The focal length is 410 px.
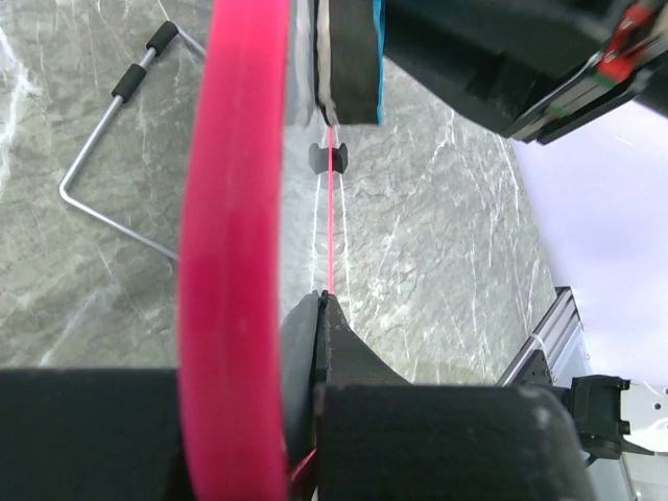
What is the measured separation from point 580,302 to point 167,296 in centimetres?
75.0

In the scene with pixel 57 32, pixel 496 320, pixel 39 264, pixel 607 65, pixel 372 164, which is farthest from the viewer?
pixel 496 320

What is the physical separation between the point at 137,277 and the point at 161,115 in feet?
0.383

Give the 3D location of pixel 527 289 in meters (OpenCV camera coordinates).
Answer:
(0.309, 0.058, 0.644)

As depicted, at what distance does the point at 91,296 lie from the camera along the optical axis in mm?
248

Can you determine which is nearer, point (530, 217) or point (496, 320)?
point (496, 320)

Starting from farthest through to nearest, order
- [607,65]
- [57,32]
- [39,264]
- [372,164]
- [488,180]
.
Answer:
[488,180], [372,164], [57,32], [39,264], [607,65]

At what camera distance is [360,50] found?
0.115 m

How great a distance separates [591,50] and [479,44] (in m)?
0.029

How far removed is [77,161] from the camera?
23.9cm

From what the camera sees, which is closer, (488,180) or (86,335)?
(86,335)

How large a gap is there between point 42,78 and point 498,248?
555mm

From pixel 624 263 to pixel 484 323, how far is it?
32.7 centimetres

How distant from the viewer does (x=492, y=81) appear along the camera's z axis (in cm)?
14.1

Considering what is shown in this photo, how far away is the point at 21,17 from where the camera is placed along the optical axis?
0.794 ft

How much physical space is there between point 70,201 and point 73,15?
12.3cm

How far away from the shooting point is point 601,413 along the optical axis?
0.456 metres

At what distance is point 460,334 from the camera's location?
50.3cm

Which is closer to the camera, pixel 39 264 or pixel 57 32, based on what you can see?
pixel 39 264

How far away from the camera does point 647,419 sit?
1.376 feet

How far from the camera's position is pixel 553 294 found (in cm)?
71.3

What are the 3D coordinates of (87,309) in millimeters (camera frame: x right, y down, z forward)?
(-148, 34, 245)

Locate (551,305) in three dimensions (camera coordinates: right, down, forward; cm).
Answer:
(38.7, 9.2, 71.6)
